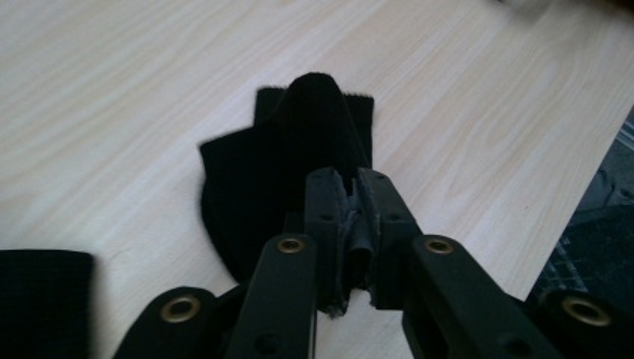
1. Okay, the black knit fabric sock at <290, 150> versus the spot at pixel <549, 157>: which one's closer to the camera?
The black knit fabric sock at <290, 150>.
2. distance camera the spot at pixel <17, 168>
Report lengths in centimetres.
18.0 cm.
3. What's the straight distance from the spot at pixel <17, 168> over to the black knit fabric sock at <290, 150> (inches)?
6.1 in.
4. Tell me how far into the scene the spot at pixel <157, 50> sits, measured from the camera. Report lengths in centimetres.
21.7 cm.
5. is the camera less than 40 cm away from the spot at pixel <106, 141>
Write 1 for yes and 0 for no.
1
